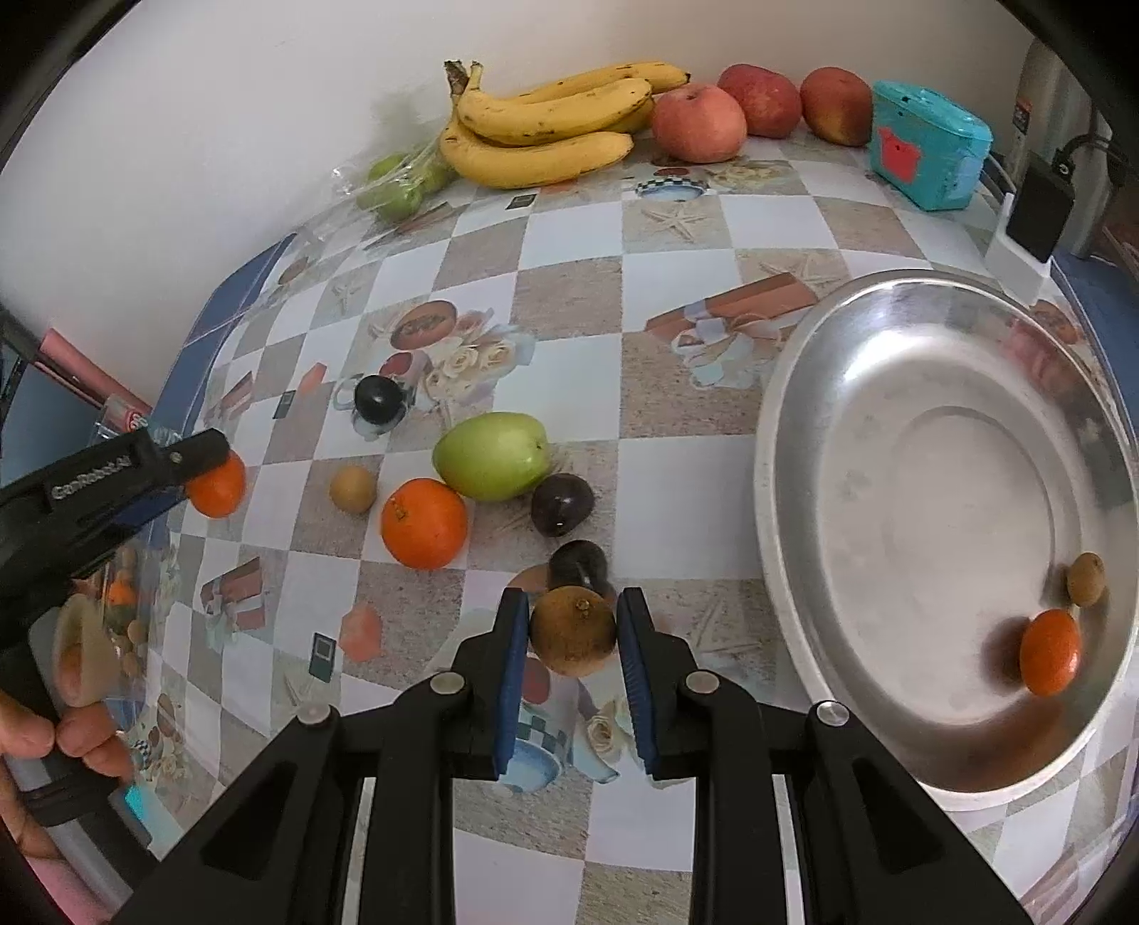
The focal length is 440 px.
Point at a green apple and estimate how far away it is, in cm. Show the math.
Pixel: (492, 457)
Endpoints: (441, 477), (546, 436)
Size in the image = √((546 − 441)² + (477 − 436)²) = 113 px
Physical size ≈ 4.7 cm
Depth = focal length × physical size ÷ size in the image = 440 × 4.7 ÷ 113 = 18.3 cm
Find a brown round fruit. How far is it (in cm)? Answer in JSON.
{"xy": [571, 624], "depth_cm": 11.7}
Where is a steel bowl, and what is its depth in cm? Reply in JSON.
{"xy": [939, 457], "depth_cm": 14.3}
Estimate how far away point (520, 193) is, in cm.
29.2
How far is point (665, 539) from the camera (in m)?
0.172
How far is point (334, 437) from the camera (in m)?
0.252
